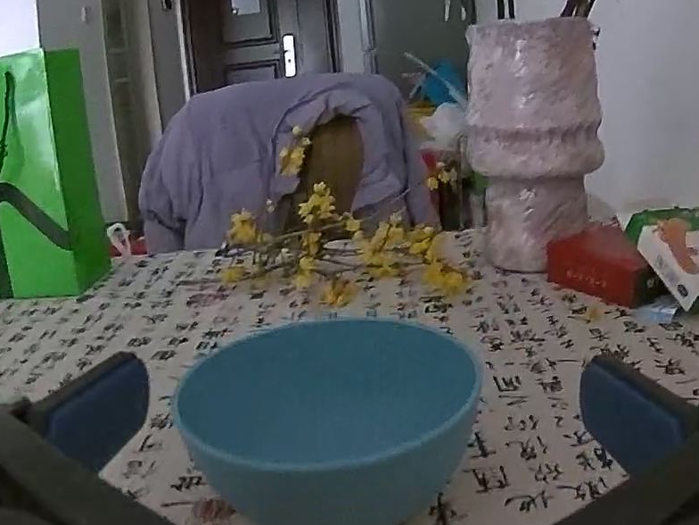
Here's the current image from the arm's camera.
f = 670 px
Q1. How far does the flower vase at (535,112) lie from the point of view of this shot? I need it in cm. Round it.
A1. Around 62 cm.

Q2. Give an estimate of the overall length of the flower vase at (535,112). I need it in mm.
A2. 248 mm, roughly.

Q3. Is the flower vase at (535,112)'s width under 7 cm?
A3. no

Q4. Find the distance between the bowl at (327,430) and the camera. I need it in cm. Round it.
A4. It's 38 cm away.

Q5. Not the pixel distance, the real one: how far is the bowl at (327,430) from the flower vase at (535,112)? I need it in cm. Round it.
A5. My estimate is 37 cm.

